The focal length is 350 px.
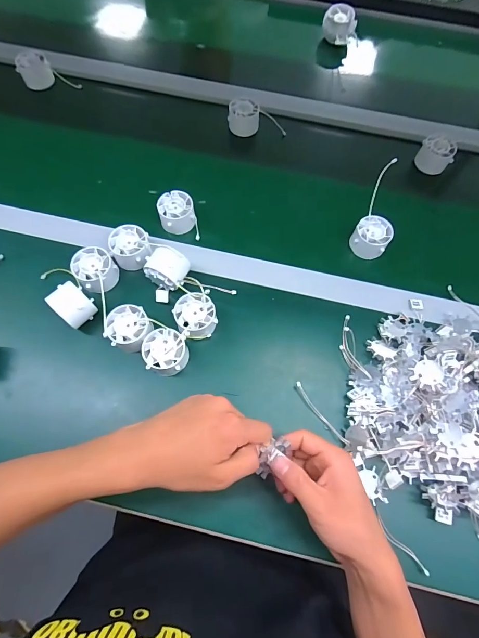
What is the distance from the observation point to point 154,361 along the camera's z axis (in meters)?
0.404

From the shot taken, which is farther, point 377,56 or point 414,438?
point 377,56

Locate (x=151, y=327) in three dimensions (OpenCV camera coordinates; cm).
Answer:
(-10.6, 1.1, 41.9)

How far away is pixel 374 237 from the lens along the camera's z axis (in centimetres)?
47.9

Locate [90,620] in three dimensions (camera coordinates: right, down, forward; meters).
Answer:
(-0.100, 0.204, 0.237)

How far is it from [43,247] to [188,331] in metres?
0.249

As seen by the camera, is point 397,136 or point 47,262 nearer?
point 47,262

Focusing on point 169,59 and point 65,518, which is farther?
point 169,59

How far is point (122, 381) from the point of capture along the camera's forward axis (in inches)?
16.77

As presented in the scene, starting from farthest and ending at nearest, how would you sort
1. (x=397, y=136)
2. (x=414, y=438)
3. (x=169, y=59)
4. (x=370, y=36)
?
(x=169, y=59), (x=370, y=36), (x=397, y=136), (x=414, y=438)

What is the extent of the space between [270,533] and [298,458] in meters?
0.081

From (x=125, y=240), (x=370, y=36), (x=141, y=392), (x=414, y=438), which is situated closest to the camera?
(x=414, y=438)

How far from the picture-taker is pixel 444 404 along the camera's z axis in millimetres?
375

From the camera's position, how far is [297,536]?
1.143 feet

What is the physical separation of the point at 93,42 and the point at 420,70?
131.8 cm

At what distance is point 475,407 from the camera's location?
375 mm

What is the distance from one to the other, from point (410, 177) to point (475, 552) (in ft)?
1.799

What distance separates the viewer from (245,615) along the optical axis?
0.266m

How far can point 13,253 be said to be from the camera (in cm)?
48.4

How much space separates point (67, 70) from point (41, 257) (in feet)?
1.249

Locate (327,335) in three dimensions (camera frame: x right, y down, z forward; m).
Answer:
(0.114, 0.021, 0.449)

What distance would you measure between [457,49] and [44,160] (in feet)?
2.924

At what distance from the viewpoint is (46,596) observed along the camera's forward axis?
0.428 m
